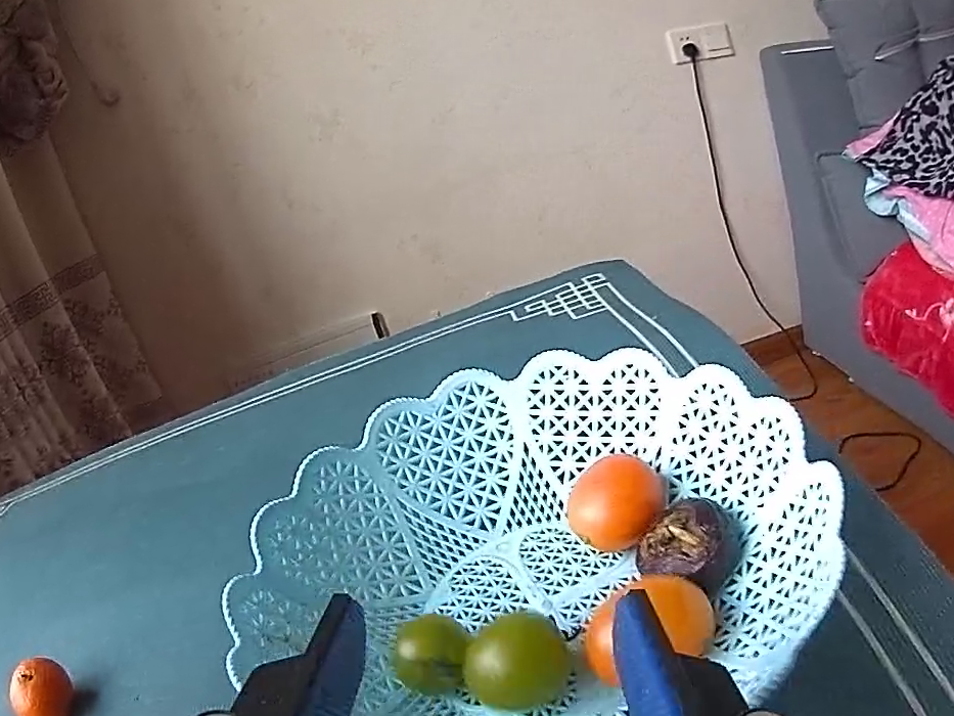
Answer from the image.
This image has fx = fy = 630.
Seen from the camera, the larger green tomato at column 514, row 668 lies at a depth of 18 cm.
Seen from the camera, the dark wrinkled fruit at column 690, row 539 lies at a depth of 21 cm.
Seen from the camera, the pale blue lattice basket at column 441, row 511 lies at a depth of 29 cm.
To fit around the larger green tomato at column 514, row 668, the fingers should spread 3 cm.
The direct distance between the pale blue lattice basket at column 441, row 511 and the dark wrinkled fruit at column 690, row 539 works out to 12 cm.
